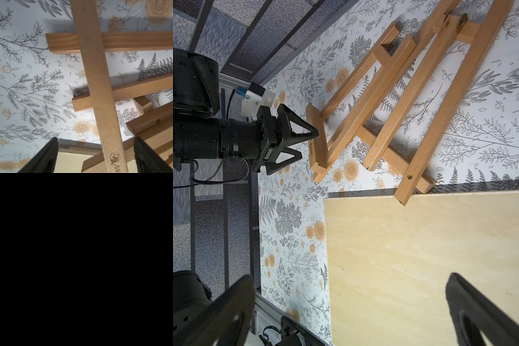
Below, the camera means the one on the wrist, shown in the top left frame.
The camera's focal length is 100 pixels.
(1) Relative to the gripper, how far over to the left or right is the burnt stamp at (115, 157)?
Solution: Roughly 2 cm right.
